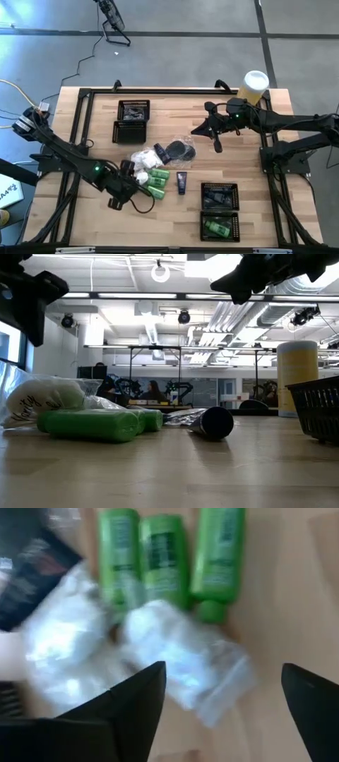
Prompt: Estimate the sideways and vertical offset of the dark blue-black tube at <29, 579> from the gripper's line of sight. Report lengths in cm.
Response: left: 17.0, then up: 3.5

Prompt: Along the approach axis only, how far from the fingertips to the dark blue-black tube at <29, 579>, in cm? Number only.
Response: 11.5

